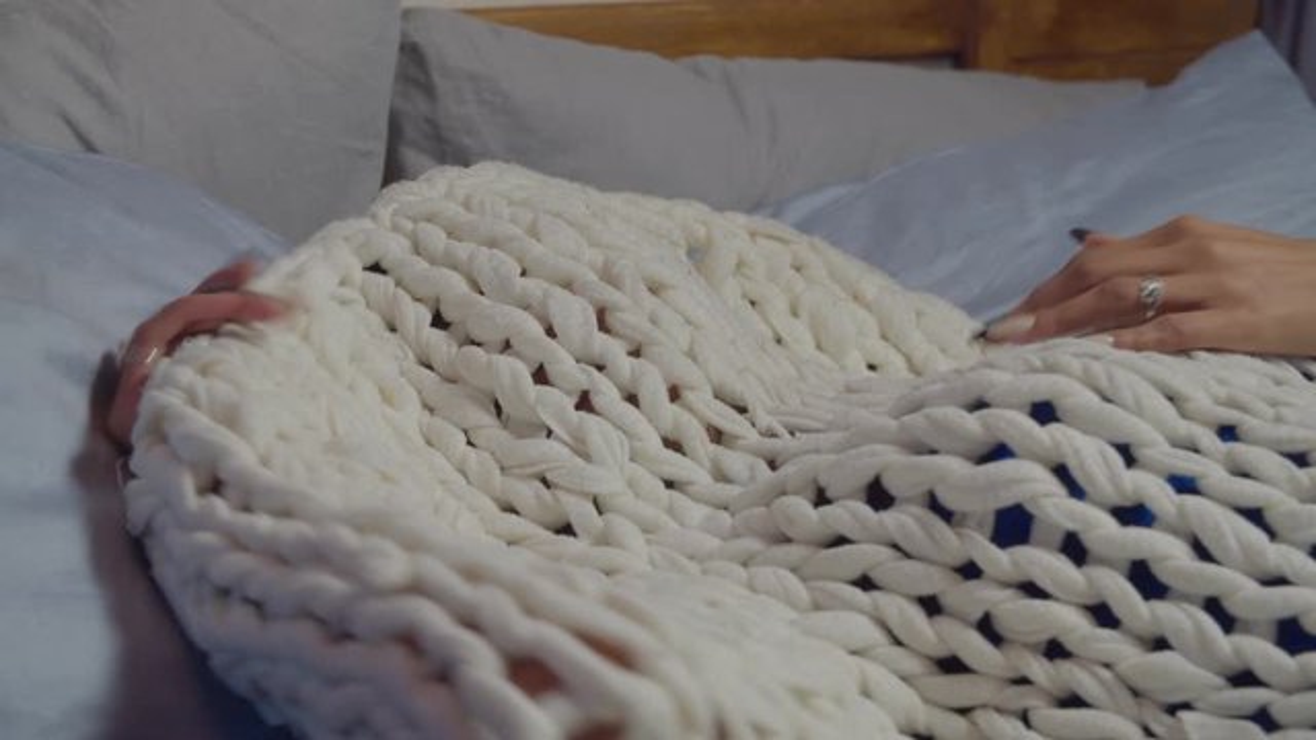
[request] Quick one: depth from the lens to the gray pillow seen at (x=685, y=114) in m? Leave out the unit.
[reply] 1.93
